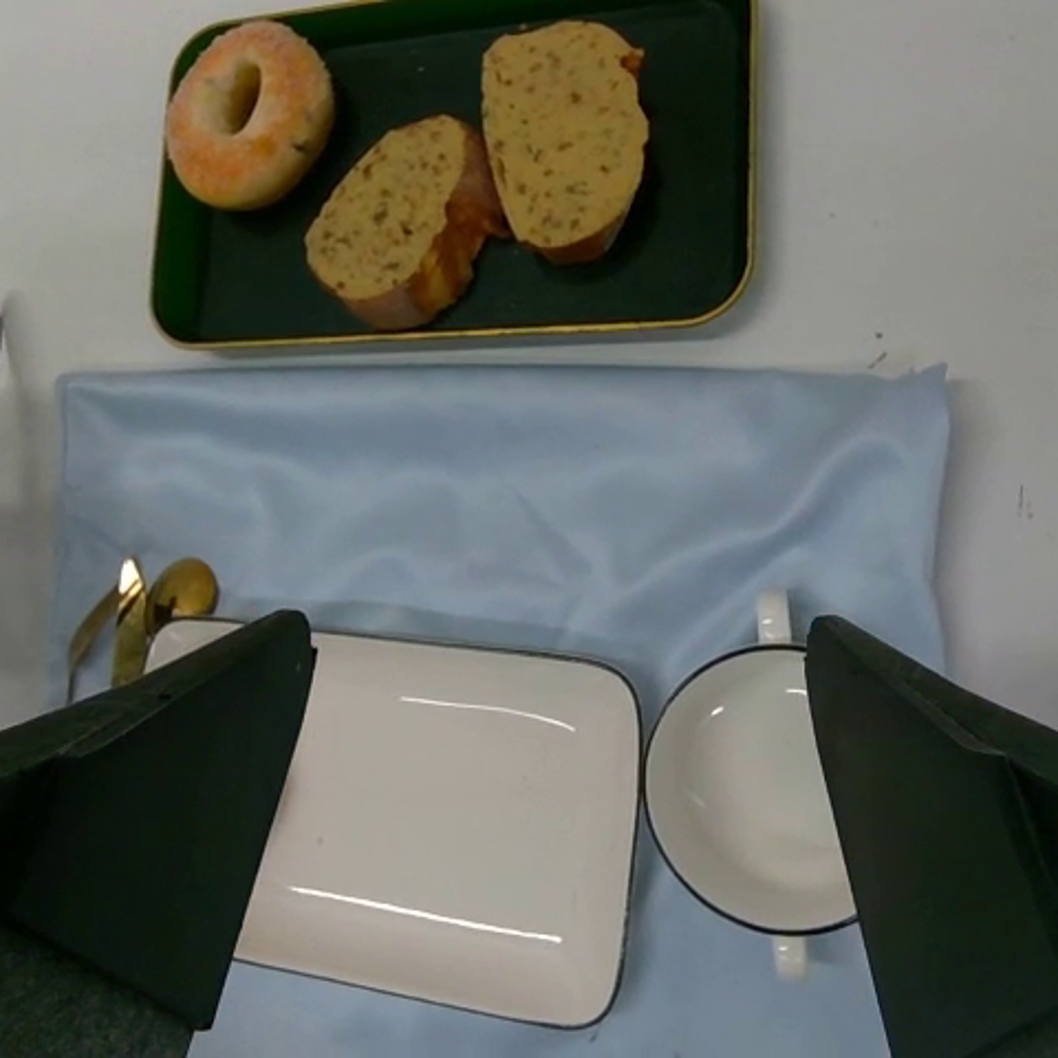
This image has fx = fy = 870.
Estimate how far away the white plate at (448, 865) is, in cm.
37.6
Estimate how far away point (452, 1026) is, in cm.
38.5
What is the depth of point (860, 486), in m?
0.35
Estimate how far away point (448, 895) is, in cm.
38.1
